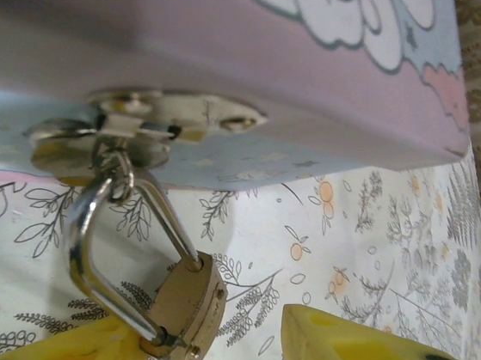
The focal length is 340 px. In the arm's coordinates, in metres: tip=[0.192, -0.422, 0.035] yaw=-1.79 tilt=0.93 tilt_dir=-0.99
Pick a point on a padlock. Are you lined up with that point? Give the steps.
Padlock: at (180, 326)
Where the gripper would land if lowered vertically: (215, 323)
Gap right in the picture ≈ -0.015 m
Gap up in the picture ≈ 0.001 m
Picture right, in the arm's axes = (cos(yaw), sin(yaw)) = (cos(-1.79), sin(-1.79)) = (-0.217, -0.976)
Picture up, in the arm's axes = (-sin(yaw), cos(yaw)) = (0.976, -0.217)
Move = gap right × picture right + gap up × picture up = -0.015 × (-0.217, -0.976) + 0.001 × (0.976, -0.217) = (0.004, 0.014) m
New position = tip + move = (0.192, -0.422) + (0.004, 0.014) = (0.196, -0.408) m
Distance to move = √(0.004² + 0.014²) = 0.015 m
Lined up (within 0.02 m)? 0.015 < 0.02, so yes
